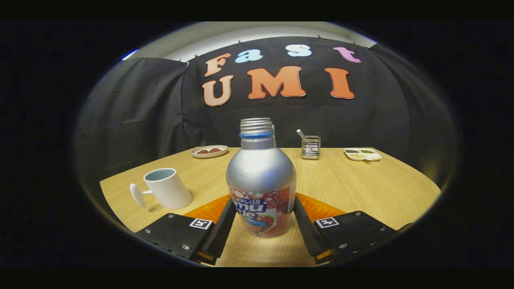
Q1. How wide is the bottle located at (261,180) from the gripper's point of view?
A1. ~2.4 inches

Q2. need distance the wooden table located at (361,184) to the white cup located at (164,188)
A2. ~16.8 inches

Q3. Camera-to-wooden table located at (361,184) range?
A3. ~9.8 inches

